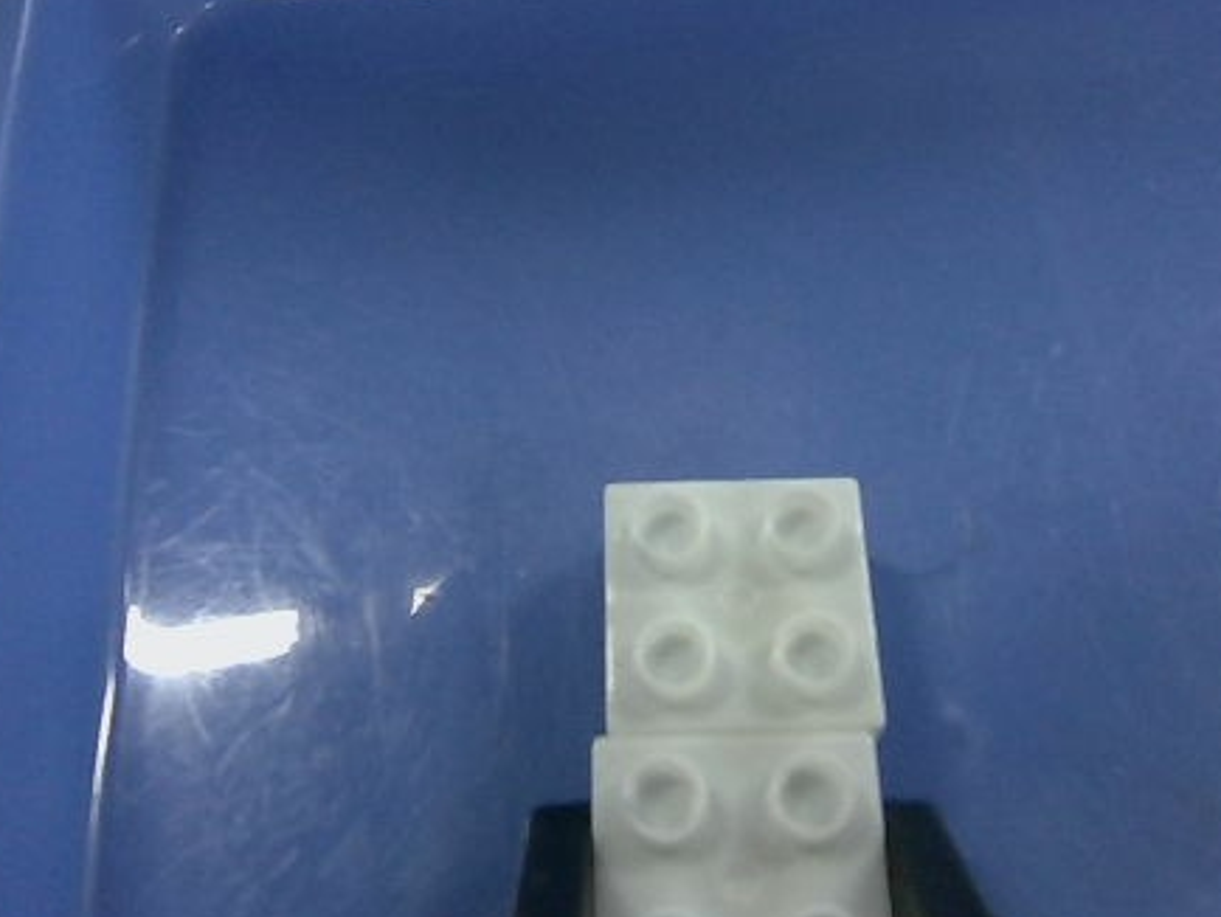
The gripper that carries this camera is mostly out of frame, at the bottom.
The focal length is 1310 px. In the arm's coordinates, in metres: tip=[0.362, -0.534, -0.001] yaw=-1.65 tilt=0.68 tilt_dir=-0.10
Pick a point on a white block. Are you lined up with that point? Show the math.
White block: at (741, 628)
Going straight down, the gripper lands at: (735, 887)
Error right in the image ≈ 0.000 m
Error up in the image ≈ 0.025 m
Image right, in the arm's axes = (cos(yaw), sin(yaw)) = (cos(-1.65), sin(-1.65)) = (-0.079, -0.997)
Image up, in the arm's axes = (-sin(yaw), cos(yaw)) = (0.997, -0.079)
Move = error right × image right + error up × image up = 0.000 × (-0.079, -0.997) + 0.025 × (0.997, -0.079) = (0.025, -0.002) m
New position = tip + move = (0.362, -0.534) + (0.025, -0.002) = (0.387, -0.536) m
Distance to move = √(0.025² + (-0.002)²) = 0.025 m
Lined up (within 0.02 m)? 0.025 ≥ 0.02, so no
